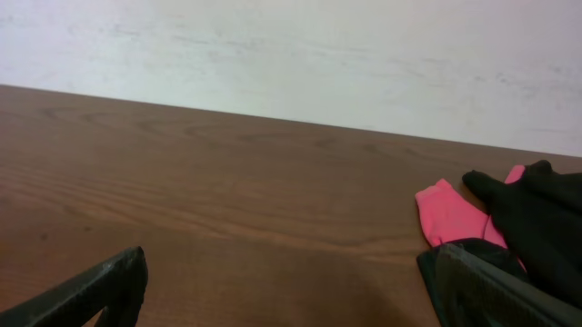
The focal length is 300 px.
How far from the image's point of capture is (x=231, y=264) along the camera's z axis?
0.296m

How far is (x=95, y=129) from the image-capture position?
20.25 inches

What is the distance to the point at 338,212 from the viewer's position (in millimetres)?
380

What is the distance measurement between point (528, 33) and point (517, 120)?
0.158 m

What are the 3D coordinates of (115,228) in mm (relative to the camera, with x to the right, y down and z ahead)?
(-191, 73, 323)

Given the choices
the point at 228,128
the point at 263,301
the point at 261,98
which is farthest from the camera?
the point at 261,98

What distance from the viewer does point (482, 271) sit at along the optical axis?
0.245 feet

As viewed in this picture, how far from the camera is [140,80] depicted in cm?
61.6

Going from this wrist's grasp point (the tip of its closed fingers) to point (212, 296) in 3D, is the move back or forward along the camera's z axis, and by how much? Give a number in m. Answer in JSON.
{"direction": "forward", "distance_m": 0.169}

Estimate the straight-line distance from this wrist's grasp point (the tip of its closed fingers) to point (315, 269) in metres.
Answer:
0.220

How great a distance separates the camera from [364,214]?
1.249 feet

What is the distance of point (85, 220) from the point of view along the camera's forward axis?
1.082 feet

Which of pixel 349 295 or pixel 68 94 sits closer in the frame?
pixel 349 295

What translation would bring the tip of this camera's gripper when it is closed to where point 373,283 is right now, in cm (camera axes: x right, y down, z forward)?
(8.4, 8.6, 19.6)

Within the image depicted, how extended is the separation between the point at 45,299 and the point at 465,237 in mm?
391

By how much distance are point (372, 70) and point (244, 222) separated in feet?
1.239

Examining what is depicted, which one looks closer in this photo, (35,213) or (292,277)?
(292,277)

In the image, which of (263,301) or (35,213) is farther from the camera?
(35,213)

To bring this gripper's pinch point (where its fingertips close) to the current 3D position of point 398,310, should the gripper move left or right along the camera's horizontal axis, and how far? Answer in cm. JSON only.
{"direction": "right", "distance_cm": 10.1}

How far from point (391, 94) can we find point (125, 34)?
0.532 metres

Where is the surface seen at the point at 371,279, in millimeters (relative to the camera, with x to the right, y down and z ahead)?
(84, 118, 295)

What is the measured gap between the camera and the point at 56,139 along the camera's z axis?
0.473 metres

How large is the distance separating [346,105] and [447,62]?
0.195 metres

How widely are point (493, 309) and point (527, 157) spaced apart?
0.644 m

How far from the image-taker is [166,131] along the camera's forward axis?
531mm

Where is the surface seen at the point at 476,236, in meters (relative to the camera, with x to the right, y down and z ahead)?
(0.226, 0.090, 0.351)

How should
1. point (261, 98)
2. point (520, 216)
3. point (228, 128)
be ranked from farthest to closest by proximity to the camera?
point (261, 98) > point (228, 128) > point (520, 216)
